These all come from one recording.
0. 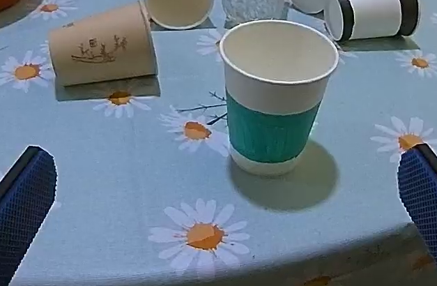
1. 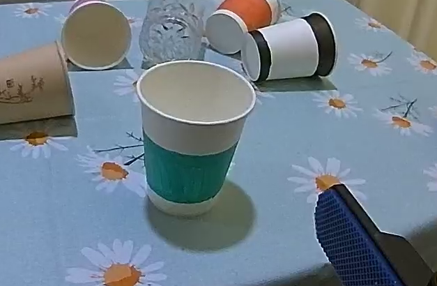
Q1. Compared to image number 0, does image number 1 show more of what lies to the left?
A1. no

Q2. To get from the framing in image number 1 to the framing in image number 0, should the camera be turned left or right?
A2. left

